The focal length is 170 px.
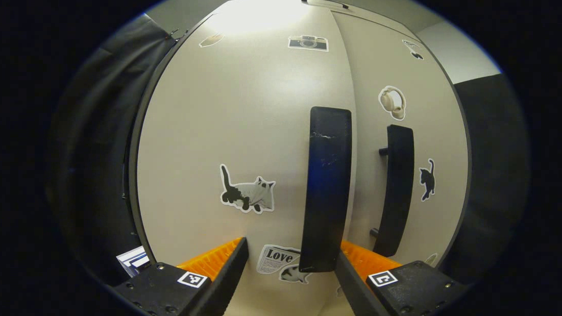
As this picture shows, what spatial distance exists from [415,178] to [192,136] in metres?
0.250

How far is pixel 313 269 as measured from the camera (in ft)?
0.310

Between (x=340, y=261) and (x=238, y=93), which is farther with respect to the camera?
(x=238, y=93)

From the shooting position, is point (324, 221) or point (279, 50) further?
point (279, 50)

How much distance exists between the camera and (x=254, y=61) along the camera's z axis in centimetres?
15.5

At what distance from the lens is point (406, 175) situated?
0.332 ft

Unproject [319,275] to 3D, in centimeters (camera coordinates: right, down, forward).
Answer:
(4.0, 14.1, 12.7)

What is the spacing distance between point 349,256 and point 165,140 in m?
0.221

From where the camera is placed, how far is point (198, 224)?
139 mm

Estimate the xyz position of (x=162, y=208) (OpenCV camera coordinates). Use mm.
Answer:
(-139, 62, 143)

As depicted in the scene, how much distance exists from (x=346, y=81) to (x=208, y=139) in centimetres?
15.8

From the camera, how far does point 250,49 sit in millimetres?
158

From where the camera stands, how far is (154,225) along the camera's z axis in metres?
0.142

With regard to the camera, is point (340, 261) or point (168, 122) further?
point (168, 122)

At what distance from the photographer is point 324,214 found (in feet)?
0.319

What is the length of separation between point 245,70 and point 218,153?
0.352ft

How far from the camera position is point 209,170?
0.472 ft

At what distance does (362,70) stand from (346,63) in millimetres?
23

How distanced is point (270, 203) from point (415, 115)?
8.11 inches

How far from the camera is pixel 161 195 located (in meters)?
0.145

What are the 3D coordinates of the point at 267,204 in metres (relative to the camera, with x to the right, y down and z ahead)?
(-0.012, 0.046, 0.138)
